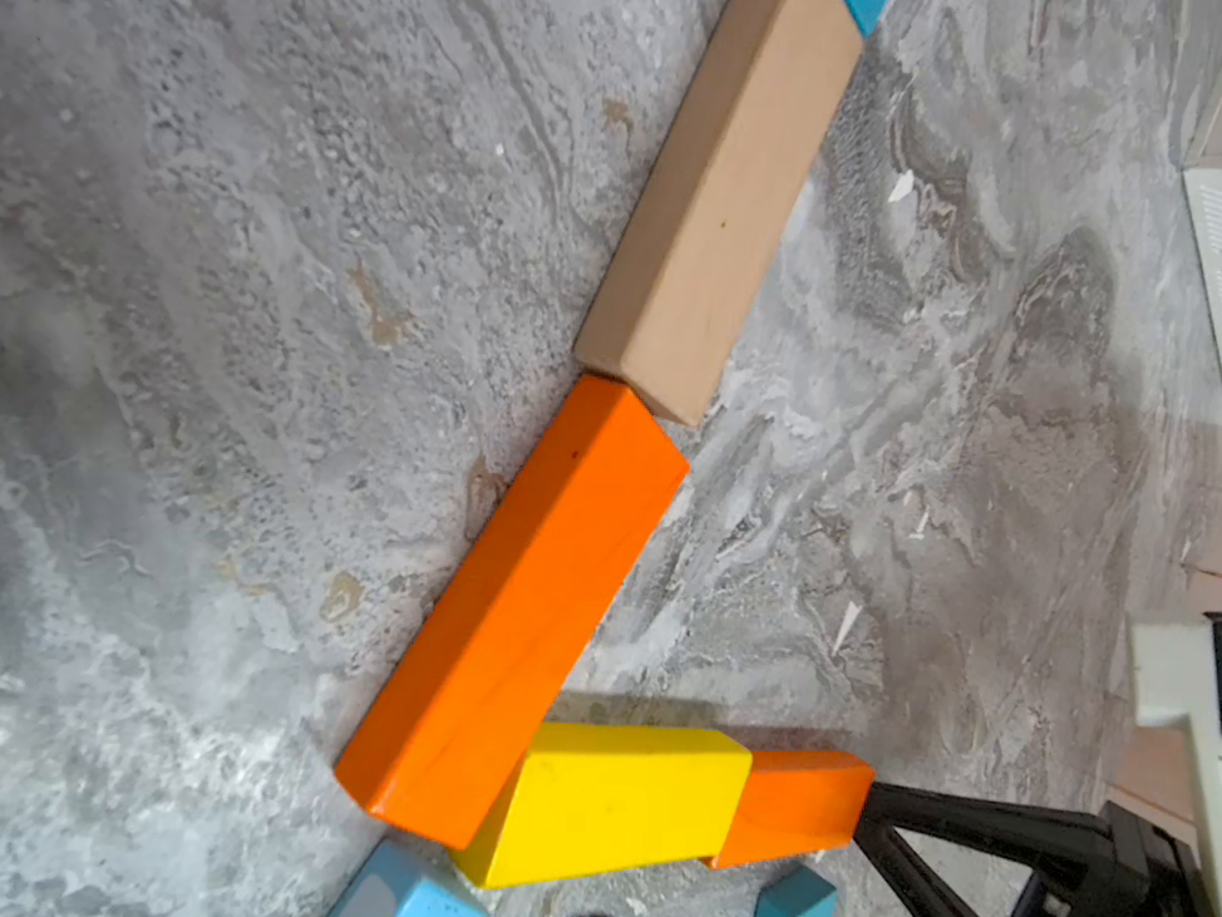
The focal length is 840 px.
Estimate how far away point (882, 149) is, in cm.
22.8
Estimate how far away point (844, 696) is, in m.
0.297
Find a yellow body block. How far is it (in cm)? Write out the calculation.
Location: (624, 797)
Opposite edges: (592, 726), (612, 870)
Apparent size = √((612 - 592)² + (870 - 726)²) = 145 px
Physical size ≈ 3.6 cm
Distance = focal length · physical size / apparent size = 840 · 3.6 / 145 = 20.9 cm
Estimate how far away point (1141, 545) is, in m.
0.526
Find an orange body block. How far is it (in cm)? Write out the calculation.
Location: (439, 745)
Opposite edges: (392, 823), (646, 408)
Apparent size = √((646 - 392)² + (823 - 408)²) = 487 px
Physical size ≈ 8.8 cm
Distance = focal length · physical size / apparent size = 840 · 8.8 / 487 = 15.2 cm
